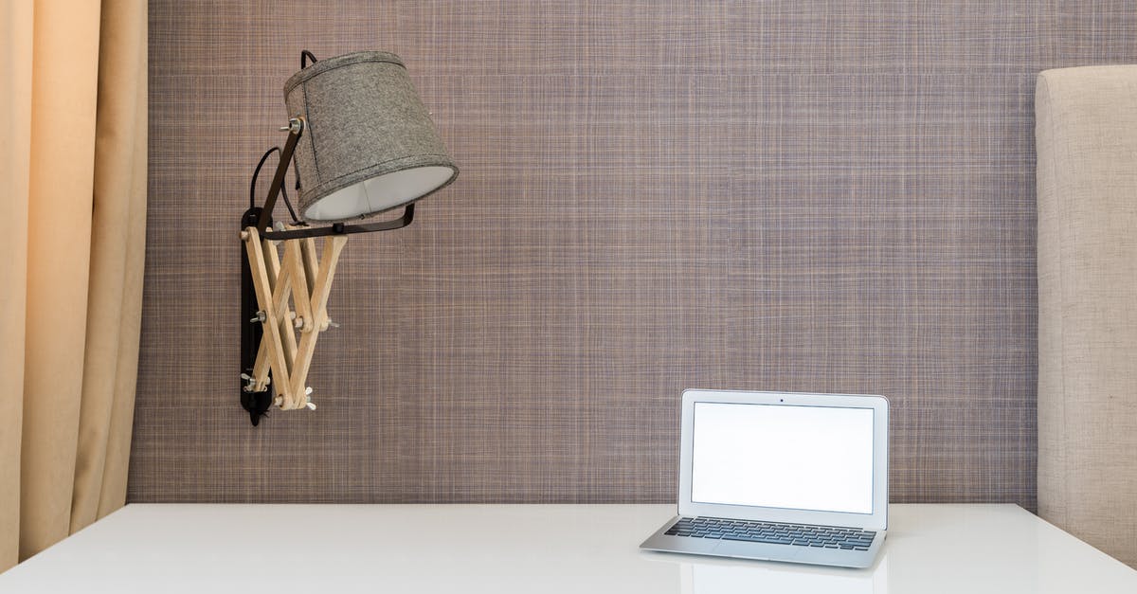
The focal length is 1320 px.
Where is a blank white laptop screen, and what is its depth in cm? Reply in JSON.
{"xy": [783, 457], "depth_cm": 192.8}
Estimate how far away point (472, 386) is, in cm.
214.1
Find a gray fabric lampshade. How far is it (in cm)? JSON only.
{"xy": [362, 137], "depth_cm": 174.8}
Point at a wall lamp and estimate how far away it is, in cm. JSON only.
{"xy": [336, 190], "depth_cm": 175.3}
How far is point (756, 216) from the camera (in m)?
2.133
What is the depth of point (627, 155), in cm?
213.6
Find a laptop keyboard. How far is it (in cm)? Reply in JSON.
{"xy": [773, 533], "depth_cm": 183.9}
